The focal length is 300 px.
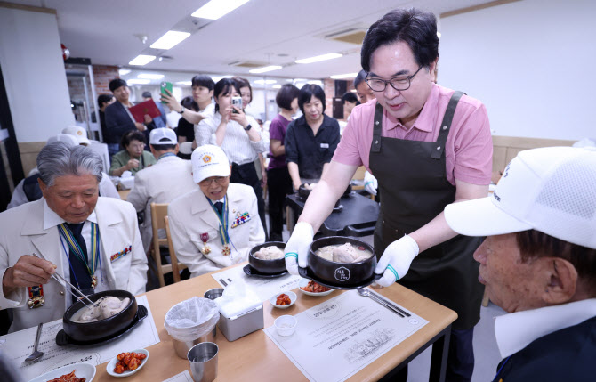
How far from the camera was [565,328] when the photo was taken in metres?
0.66

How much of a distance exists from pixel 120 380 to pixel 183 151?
3.18 meters

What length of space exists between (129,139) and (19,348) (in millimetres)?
3178

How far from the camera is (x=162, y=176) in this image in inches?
105

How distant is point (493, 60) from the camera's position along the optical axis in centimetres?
453

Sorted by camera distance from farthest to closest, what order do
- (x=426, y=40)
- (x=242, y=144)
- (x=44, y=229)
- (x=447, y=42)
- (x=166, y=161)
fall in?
1. (x=447, y=42)
2. (x=242, y=144)
3. (x=166, y=161)
4. (x=44, y=229)
5. (x=426, y=40)

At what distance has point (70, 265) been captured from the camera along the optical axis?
1.51 meters

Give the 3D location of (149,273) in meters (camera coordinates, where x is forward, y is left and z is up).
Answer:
(2.89, 1.42, -0.79)

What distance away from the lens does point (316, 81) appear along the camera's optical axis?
519 inches

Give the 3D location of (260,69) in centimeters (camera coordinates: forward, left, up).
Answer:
(1012, 126, 405)

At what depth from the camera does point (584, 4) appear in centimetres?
366

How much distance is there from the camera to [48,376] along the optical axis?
92cm

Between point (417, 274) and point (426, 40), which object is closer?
point (426, 40)

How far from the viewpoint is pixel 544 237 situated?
667 millimetres

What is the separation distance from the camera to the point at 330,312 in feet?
4.10

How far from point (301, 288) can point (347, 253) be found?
380 millimetres

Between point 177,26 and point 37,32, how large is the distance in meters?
1.93

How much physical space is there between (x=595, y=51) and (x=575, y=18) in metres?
0.49

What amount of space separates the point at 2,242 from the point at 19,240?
0.06m

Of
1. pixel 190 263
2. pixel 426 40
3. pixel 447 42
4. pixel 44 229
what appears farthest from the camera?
pixel 447 42

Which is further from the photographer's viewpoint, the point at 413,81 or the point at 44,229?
the point at 44,229

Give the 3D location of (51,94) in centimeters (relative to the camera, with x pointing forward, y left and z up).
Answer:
(447, 362, 141)

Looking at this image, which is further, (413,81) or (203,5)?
(203,5)
